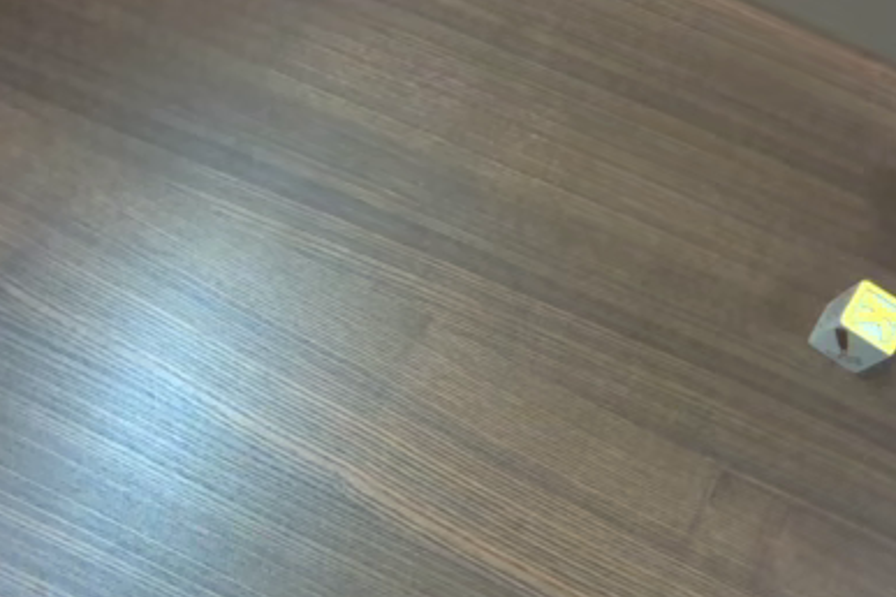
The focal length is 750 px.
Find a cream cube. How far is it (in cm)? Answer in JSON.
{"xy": [864, 320], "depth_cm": 37.1}
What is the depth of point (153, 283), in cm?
39.2
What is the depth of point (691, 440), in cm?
38.0
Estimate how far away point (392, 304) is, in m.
0.40
